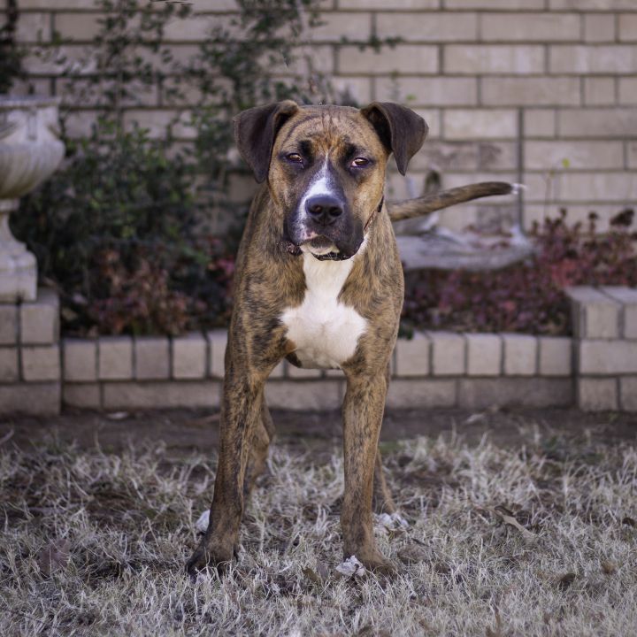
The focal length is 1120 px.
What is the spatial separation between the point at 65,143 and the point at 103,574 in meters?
3.23

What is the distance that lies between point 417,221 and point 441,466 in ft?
6.91

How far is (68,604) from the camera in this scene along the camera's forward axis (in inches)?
134

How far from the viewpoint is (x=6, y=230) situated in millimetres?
5832

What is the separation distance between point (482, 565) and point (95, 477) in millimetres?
1750

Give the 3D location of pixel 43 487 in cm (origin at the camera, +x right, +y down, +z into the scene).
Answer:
(-112, 69, 456)

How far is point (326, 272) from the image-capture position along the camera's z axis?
3699 mm

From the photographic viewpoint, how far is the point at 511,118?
7188 millimetres

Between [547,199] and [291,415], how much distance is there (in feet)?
7.98

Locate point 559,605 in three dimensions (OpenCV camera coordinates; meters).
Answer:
(0.74, 0.88, 3.43)

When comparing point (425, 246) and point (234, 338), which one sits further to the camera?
point (425, 246)

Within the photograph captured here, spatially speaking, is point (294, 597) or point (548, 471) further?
point (548, 471)

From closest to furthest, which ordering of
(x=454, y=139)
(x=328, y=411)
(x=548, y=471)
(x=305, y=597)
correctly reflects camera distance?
(x=305, y=597) < (x=548, y=471) < (x=328, y=411) < (x=454, y=139)

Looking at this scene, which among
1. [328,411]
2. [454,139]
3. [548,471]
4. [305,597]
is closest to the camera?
[305,597]

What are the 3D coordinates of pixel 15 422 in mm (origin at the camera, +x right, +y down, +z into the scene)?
(-1504, 516, 5547)

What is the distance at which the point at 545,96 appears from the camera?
283 inches

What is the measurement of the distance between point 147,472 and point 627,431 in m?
2.50

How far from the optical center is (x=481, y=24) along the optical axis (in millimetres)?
7113

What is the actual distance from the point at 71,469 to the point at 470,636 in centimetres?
219

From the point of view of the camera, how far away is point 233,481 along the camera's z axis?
380 centimetres

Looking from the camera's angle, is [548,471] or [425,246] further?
[425,246]

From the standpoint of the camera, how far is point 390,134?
3.70 metres

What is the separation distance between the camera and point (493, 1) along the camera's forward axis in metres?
7.10
